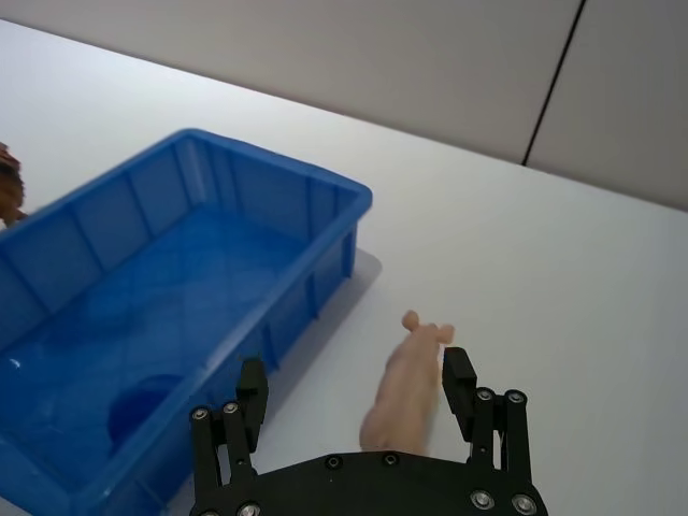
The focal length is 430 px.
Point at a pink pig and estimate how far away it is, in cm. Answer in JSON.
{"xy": [398, 421], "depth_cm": 19.8}
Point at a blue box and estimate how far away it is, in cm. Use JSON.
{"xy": [185, 266], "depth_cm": 33.0}
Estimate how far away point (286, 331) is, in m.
0.263
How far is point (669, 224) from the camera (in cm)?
38.0
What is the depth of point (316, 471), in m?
0.109
